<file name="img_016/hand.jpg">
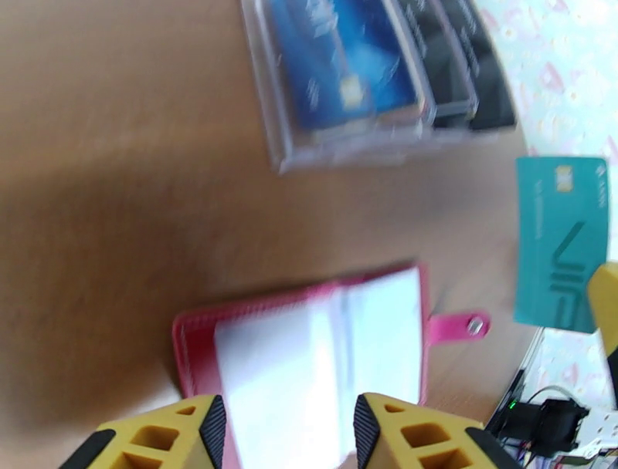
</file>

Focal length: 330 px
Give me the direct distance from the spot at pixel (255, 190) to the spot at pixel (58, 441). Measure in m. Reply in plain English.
Close to 0.133 metres.

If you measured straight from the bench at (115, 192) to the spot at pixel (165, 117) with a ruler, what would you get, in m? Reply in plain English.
Somewhere around 0.034 metres.

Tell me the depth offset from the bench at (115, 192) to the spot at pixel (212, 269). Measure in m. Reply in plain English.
Close to 0.021 metres.

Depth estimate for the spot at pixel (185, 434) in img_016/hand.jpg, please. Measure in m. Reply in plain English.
I'd say 0.064 metres.

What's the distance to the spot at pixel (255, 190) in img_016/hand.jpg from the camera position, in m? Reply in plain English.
0.131 metres or so.

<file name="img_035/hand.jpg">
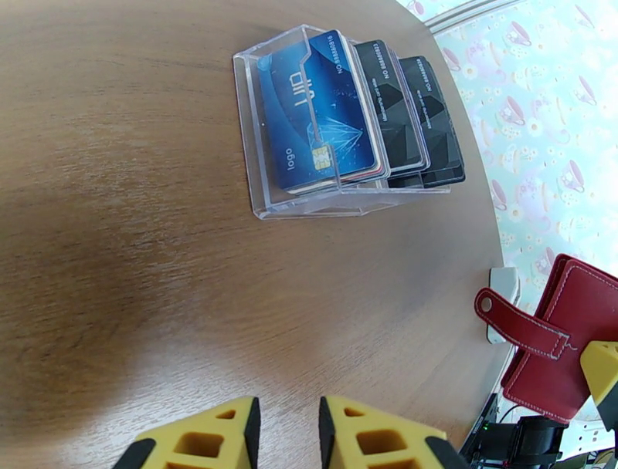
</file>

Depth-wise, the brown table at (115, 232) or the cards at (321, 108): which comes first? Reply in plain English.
It looks like the brown table is nearer.

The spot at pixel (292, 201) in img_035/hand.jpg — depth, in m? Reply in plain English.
Maybe 0.161 metres.

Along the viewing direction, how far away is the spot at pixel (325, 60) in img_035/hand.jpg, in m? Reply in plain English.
0.155 metres or so.

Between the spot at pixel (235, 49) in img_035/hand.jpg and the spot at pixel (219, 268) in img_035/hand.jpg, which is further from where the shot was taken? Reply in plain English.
That's the spot at pixel (235, 49) in img_035/hand.jpg.

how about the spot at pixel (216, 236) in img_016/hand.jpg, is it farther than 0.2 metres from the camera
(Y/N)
N.

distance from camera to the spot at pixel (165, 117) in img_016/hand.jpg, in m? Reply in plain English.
I'd say 0.109 metres.

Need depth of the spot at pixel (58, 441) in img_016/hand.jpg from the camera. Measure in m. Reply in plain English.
Roughly 0.077 metres from the viewpoint.

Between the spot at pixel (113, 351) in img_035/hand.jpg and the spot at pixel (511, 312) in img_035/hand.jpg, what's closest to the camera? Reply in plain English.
Looks like the spot at pixel (113, 351) in img_035/hand.jpg.

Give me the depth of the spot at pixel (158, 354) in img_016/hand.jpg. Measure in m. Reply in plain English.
Maybe 0.106 metres.

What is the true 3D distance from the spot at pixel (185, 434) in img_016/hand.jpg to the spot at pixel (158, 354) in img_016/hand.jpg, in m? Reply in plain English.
roughly 0.049 metres

